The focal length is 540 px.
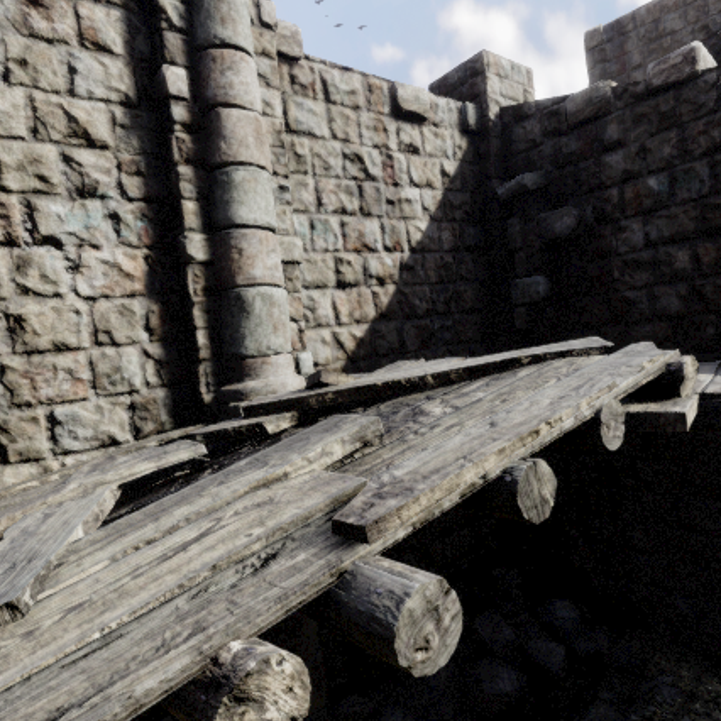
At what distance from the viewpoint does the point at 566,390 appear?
324 centimetres

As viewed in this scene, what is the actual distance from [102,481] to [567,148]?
7.42m

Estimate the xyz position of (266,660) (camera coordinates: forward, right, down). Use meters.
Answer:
(1.52, -0.26, 0.85)

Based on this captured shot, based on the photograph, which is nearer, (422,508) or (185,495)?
(422,508)

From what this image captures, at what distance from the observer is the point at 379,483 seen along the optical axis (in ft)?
8.03

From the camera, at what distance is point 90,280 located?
218 inches

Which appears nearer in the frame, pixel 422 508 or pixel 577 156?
pixel 422 508

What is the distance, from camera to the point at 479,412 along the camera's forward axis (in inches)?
135

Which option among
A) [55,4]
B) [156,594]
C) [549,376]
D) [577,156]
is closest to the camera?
[156,594]

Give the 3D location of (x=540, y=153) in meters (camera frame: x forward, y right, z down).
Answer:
(8.26, 2.79, -3.15)

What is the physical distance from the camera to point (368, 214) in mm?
7561

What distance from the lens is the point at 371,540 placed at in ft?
6.48

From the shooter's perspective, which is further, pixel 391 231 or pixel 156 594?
pixel 391 231

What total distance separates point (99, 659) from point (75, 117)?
17.6 feet

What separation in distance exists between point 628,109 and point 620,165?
27.4 inches

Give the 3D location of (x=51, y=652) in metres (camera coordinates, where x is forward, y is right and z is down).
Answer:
(1.82, -1.00, 0.96)

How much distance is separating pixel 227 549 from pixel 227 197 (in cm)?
444

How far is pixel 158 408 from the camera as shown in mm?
5784

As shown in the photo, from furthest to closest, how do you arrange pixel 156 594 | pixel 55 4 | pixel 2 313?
pixel 55 4
pixel 2 313
pixel 156 594

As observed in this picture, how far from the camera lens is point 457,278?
8.49 metres

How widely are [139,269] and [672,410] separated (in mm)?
5050

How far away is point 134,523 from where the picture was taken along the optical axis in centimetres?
270

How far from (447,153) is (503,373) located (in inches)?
207
